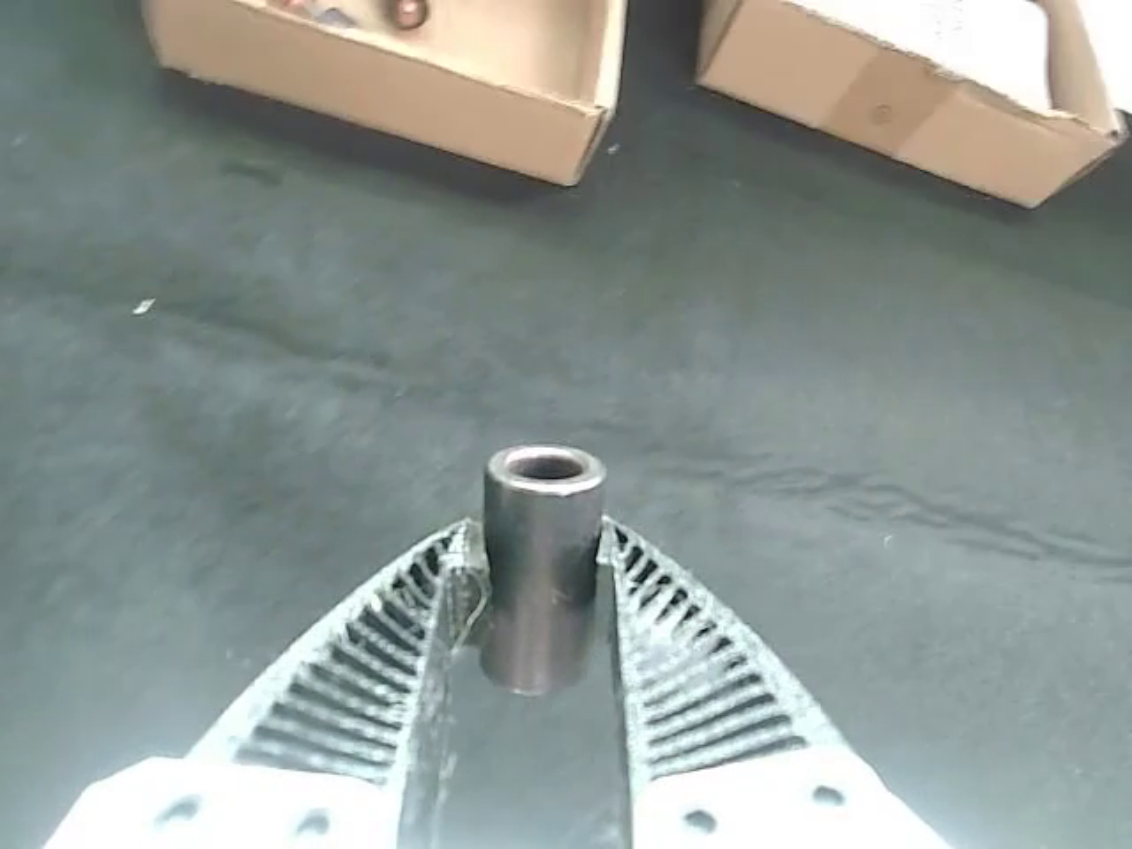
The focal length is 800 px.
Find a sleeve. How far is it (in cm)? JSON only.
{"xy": [543, 582], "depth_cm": 12.1}
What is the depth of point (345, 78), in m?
0.27
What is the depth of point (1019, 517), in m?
0.31
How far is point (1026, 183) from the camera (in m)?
0.37
